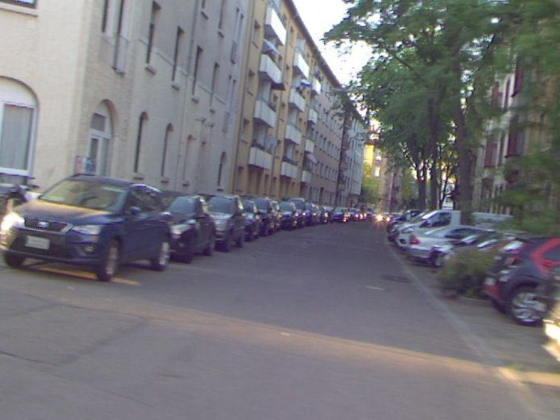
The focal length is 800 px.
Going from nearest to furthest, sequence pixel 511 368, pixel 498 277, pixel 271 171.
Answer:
pixel 511 368
pixel 498 277
pixel 271 171

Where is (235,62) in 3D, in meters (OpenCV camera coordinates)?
(-2.30, -7.41, 41.69)

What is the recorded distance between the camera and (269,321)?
1075cm

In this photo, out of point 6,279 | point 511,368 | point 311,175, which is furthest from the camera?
point 311,175

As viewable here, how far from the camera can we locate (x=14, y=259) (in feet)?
40.8

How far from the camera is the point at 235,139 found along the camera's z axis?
44.6 metres

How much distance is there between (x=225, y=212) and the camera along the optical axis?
22.7 m

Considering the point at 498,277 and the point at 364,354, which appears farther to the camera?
the point at 498,277

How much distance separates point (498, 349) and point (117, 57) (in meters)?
15.4

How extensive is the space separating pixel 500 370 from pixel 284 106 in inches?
2078

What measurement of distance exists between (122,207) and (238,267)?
18.8 ft

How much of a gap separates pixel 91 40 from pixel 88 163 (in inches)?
119

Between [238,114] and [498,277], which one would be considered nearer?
[498,277]

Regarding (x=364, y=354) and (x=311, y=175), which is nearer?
(x=364, y=354)

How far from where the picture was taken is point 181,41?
31.2 m

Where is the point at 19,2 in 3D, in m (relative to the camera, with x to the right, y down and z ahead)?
(-6.40, -4.90, 19.80)

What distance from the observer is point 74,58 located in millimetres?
20166

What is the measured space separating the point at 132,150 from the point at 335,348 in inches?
692

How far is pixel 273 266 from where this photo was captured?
2017 centimetres

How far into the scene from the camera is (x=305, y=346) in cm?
919

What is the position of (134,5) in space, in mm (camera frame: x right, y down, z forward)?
(-4327, -5867, 23866)

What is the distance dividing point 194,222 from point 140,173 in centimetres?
1091

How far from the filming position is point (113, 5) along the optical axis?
73.2 feet
